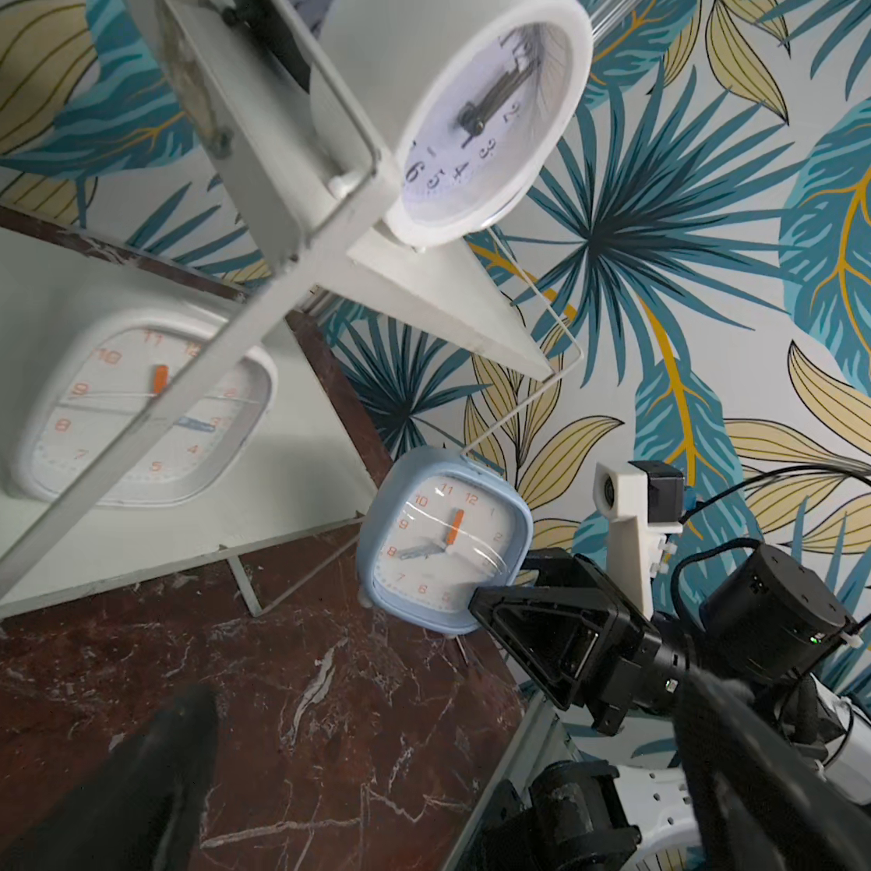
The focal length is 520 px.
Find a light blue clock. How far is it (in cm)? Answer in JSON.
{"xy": [444, 537], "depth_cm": 30.4}
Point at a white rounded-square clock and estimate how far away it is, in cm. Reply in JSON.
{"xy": [122, 340], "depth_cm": 19.6}
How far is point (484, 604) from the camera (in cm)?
30.7
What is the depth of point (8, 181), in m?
0.54
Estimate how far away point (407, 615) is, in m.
0.30
